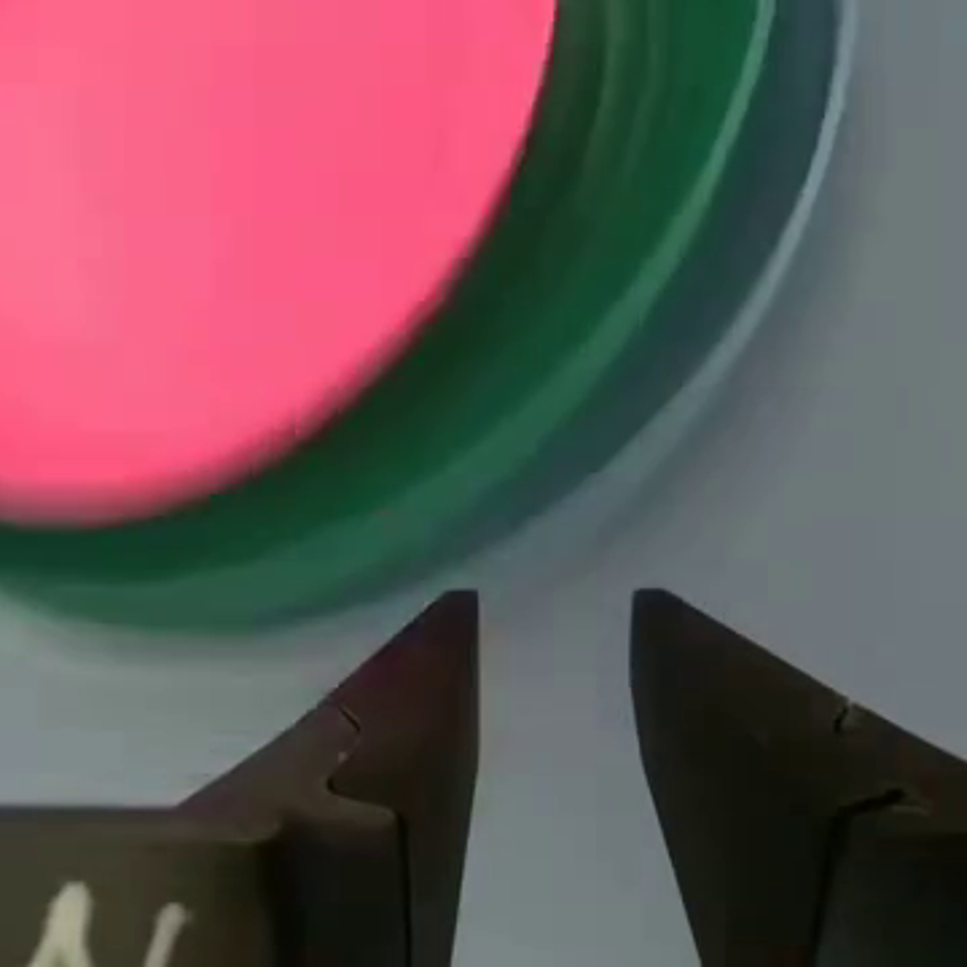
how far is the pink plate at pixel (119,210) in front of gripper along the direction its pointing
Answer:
99 millimeters
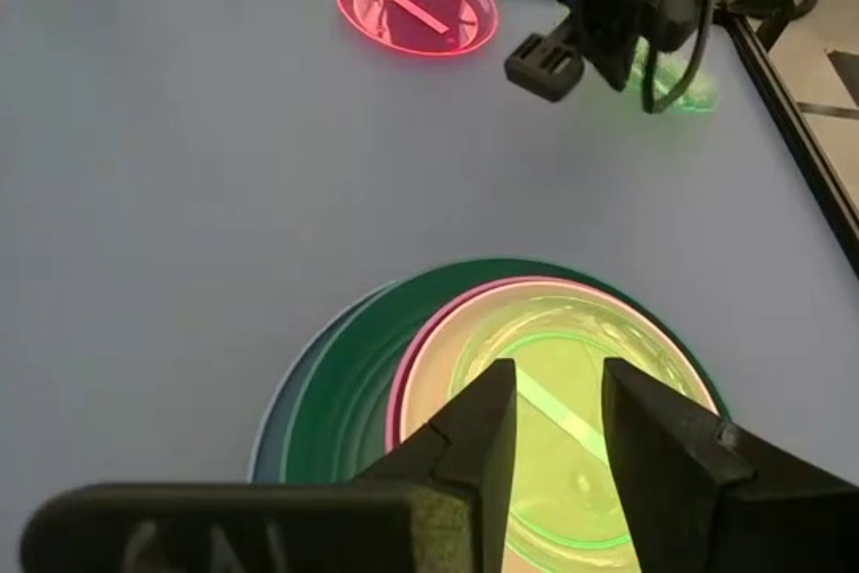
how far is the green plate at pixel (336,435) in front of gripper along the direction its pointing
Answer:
119 millimeters
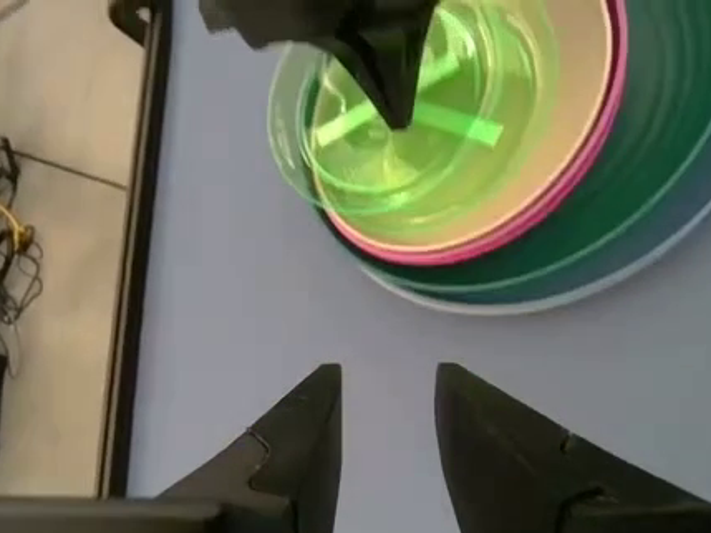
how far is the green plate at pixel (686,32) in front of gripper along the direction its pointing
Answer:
187 millimeters
